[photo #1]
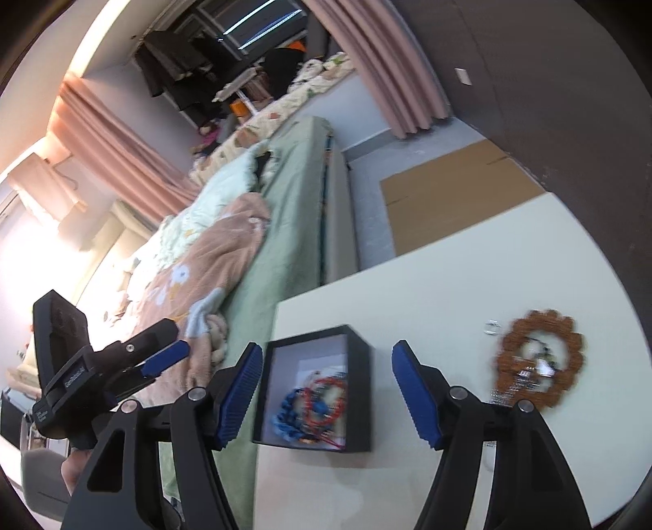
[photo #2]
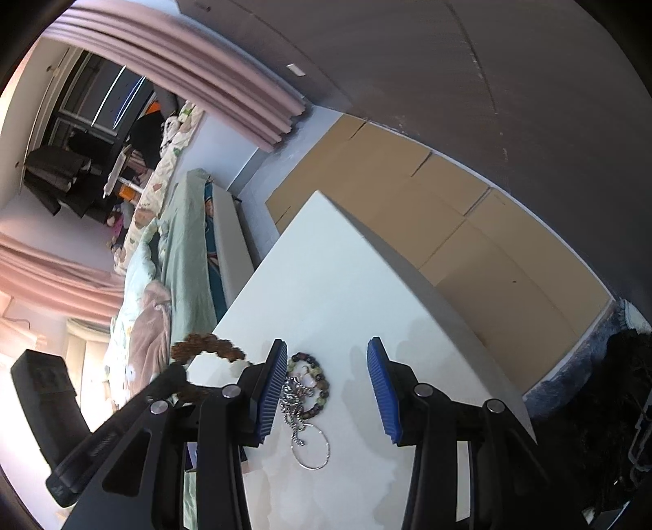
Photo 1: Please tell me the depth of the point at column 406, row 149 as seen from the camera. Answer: 135.9 centimetres
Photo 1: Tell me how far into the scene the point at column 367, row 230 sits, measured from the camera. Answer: 111.7 centimetres
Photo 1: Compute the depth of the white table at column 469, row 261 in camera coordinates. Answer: 24.9 centimetres
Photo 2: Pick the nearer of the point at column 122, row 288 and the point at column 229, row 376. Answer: The point at column 229, row 376
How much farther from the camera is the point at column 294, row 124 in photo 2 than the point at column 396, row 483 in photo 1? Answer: 136.5 centimetres
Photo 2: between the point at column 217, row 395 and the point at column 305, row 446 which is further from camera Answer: The point at column 305, row 446
